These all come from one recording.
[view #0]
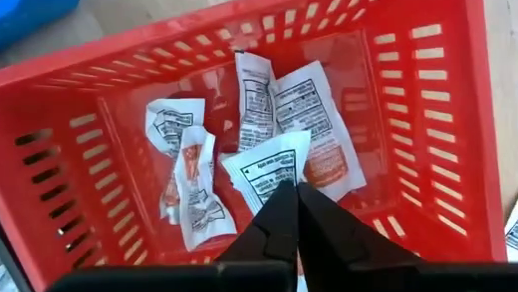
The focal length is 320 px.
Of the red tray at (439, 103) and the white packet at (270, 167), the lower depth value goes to the red tray.
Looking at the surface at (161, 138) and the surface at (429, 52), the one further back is the surface at (161, 138).
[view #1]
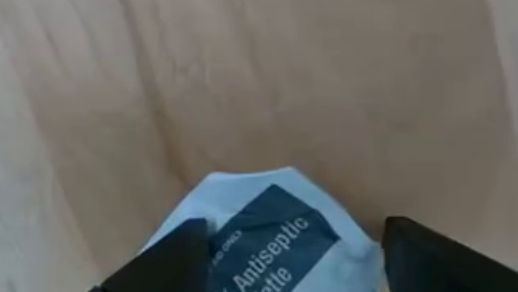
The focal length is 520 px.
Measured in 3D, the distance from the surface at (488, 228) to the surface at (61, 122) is 3 in.
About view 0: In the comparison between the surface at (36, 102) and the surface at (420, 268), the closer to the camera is the surface at (420, 268).
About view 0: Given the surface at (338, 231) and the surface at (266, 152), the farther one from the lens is the surface at (266, 152).
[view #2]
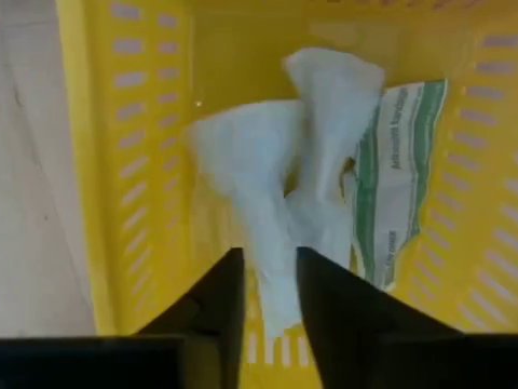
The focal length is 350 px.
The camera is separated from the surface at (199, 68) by 4 in.
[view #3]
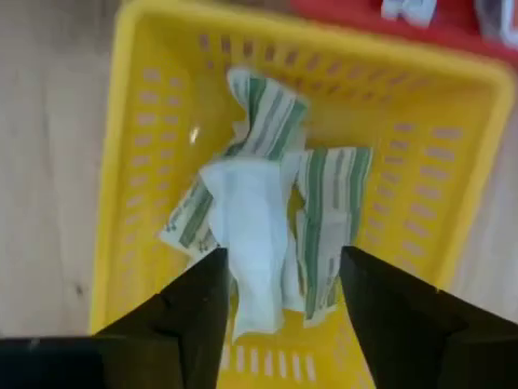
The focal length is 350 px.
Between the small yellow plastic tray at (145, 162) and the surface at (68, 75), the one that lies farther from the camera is the surface at (68, 75).
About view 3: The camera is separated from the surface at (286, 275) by 6 in.
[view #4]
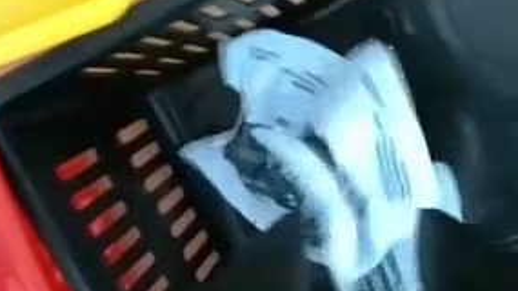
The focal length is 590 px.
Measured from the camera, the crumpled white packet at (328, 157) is 6 in away.
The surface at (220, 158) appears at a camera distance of 6 in.
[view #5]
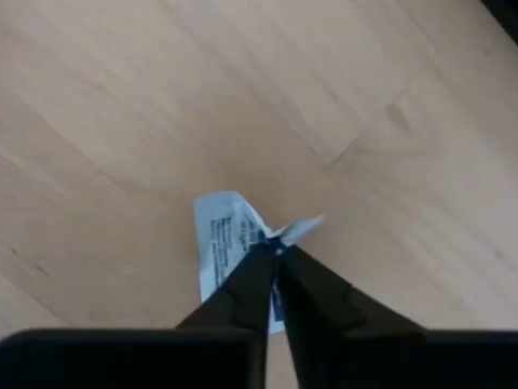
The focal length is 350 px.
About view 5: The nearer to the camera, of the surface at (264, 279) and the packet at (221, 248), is the surface at (264, 279).
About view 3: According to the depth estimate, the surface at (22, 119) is 6 in from the camera.
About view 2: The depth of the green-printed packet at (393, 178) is 5 in.
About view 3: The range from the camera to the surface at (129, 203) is 4 in.
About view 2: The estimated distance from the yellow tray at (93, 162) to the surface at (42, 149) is 3 in.
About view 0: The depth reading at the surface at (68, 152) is 5 in.
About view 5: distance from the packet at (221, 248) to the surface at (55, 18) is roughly 3 in
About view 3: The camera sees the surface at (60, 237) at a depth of 6 in.
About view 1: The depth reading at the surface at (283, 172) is 4 in.
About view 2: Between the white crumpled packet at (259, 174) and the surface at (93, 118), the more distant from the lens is the white crumpled packet at (259, 174).
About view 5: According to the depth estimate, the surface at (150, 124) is 4 in from the camera.
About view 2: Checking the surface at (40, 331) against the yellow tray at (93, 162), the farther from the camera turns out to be the surface at (40, 331).
